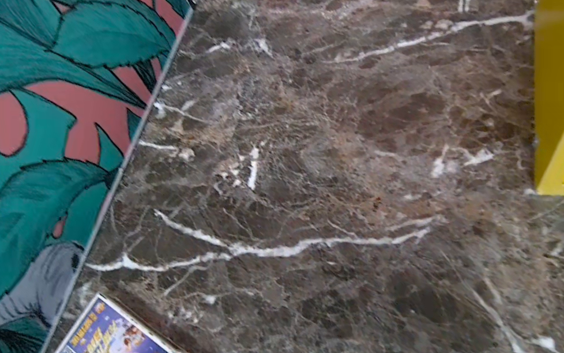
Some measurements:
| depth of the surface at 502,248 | 0.234 m |
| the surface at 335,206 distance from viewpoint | 0.290 m |
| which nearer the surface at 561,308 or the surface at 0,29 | the surface at 561,308 |
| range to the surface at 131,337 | 0.268 m |
